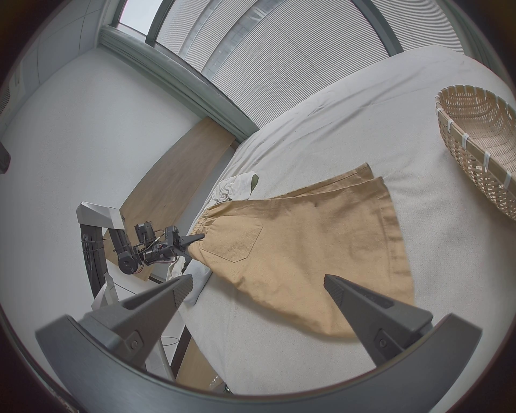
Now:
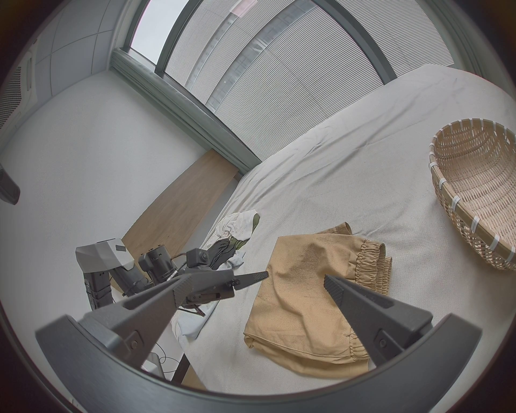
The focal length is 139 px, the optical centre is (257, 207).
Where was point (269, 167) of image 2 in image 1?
[268, 132]
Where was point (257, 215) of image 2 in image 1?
[256, 176]
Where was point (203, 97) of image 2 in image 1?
[198, 65]
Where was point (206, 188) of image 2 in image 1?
[202, 156]
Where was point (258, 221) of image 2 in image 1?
[257, 181]
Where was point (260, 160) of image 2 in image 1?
[258, 128]
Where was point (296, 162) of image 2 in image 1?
[297, 124]
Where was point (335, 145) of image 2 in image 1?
[338, 106]
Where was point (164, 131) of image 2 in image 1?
[157, 100]
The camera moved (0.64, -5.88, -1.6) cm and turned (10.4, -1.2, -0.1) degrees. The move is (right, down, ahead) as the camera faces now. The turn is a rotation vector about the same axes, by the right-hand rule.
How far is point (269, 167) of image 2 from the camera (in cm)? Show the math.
Match in image 1: (268, 132)
Lens distortion: small
Corrected for the turn = (268, 132) rotated by (-10.4, 1.2, 0.1) degrees = (270, 162)
Parallax in y = 162 - 167 = -5 px, too small to triangulate
Depth ~ 99.2 cm
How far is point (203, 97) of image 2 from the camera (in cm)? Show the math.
Match in image 1: (198, 65)
Lens distortion: too large to triangulate
Depth ~ 113.9 cm
